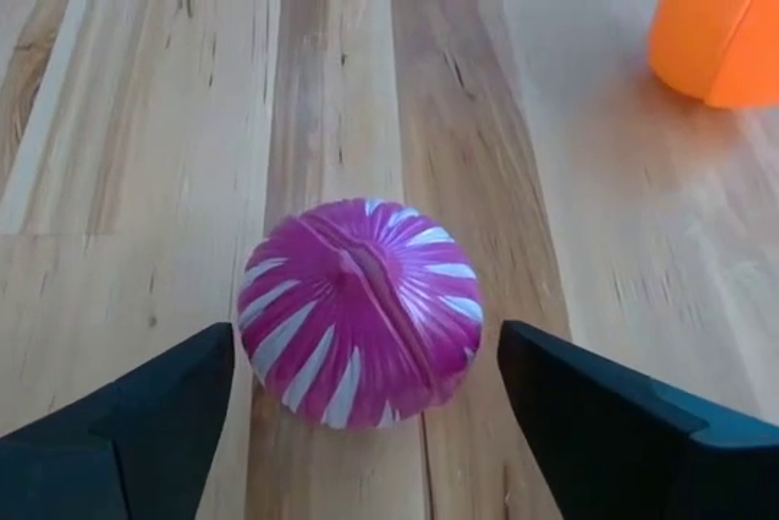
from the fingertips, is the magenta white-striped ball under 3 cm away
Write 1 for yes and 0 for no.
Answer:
1
